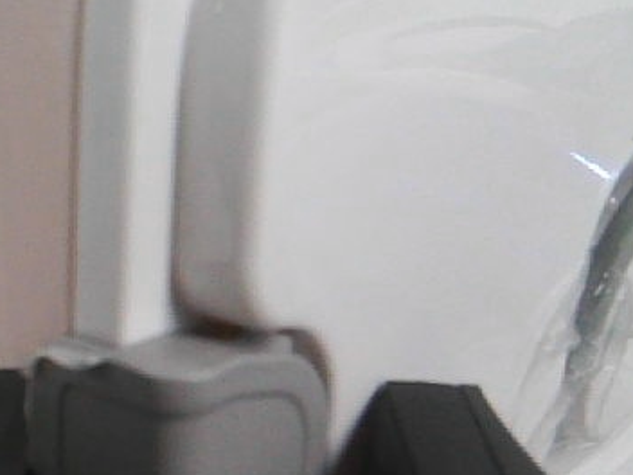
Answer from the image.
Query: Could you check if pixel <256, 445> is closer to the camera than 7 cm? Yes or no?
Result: No.
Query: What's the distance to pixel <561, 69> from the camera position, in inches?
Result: 5.3
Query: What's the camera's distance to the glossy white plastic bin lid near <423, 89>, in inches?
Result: 4.4
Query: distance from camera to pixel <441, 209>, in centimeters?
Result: 12.2
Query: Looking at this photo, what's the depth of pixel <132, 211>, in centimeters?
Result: 9.1
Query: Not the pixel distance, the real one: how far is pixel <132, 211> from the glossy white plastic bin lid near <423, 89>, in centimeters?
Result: 4.1
